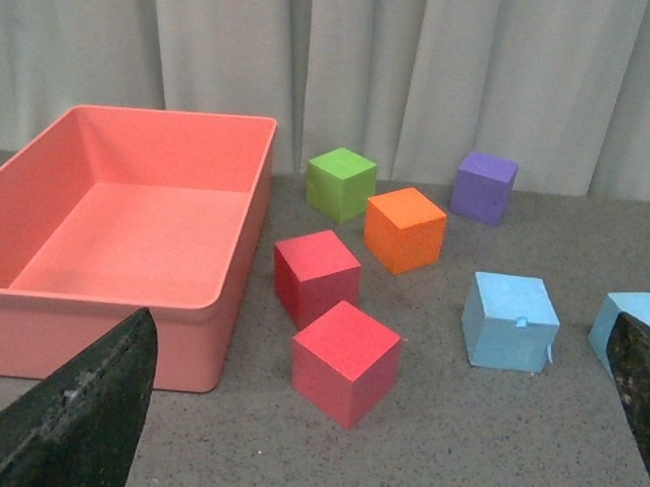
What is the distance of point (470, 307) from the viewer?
47.8cm

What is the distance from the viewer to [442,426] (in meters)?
0.413

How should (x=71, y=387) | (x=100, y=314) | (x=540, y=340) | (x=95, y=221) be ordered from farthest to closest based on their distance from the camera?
(x=95, y=221) > (x=540, y=340) > (x=100, y=314) > (x=71, y=387)

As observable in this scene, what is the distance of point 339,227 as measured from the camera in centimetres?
63.2

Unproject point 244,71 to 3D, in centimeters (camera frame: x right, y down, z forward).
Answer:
(-10.0, -21.5, 66.7)

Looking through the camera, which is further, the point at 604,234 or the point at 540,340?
the point at 604,234

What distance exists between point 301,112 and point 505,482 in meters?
0.497

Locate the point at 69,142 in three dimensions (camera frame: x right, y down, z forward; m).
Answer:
(-0.291, -0.115, 0.612)

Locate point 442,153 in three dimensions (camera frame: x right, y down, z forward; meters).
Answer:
(0.154, -0.118, 0.706)

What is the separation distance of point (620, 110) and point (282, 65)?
43.0 centimetres

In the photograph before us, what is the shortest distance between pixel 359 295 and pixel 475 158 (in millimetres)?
246

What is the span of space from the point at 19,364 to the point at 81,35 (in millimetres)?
413

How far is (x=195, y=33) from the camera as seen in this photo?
2.130ft

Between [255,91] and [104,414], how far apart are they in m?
0.641

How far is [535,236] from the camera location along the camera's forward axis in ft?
2.091

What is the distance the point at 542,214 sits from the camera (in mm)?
679

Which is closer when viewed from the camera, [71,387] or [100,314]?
[71,387]

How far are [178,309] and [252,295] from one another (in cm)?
16.8

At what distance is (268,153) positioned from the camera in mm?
587

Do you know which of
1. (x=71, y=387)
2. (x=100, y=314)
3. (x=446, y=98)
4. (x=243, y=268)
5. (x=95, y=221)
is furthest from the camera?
(x=446, y=98)

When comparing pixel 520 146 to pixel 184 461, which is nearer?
pixel 184 461

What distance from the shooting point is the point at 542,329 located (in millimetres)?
432

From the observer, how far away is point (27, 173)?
0.534 m
